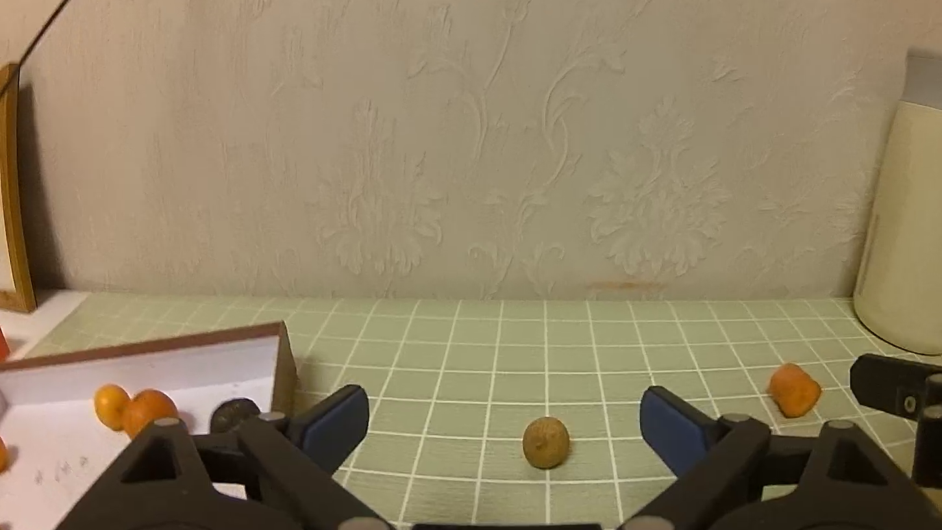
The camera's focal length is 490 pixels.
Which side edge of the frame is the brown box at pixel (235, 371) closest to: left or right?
Left
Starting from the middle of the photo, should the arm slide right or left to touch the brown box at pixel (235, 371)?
Left
